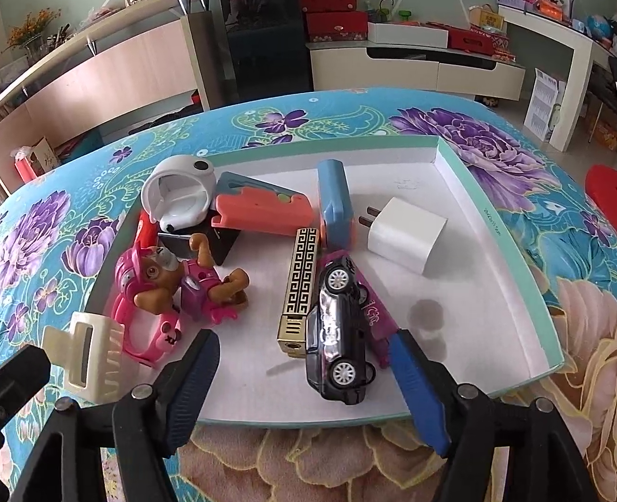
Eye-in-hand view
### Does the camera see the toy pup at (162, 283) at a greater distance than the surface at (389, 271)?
no

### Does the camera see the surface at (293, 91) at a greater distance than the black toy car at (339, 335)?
yes

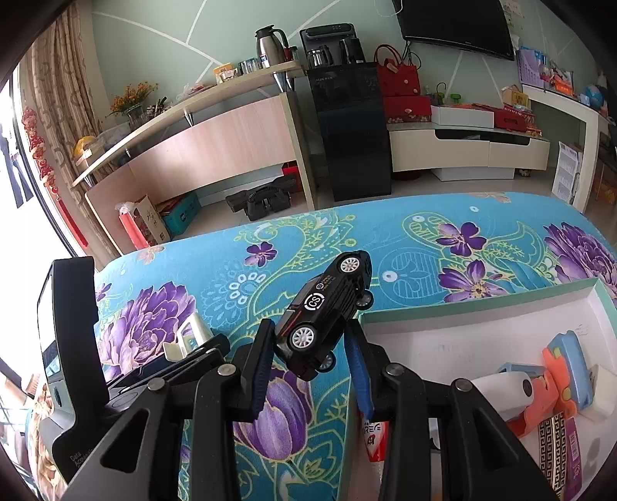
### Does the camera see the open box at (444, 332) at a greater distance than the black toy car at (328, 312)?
yes

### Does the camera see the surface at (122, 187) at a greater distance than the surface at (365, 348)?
yes

